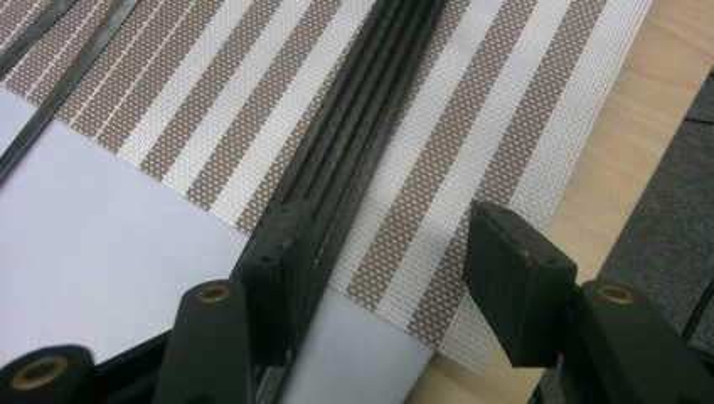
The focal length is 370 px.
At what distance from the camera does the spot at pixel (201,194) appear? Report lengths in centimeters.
~13.4 centimeters

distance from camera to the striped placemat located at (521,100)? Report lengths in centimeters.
~13.4 centimeters

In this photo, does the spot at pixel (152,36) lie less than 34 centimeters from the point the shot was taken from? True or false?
true

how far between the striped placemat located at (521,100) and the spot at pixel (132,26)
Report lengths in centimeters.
~16.0 centimeters

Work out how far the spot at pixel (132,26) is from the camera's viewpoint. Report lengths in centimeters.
~15.3 centimeters

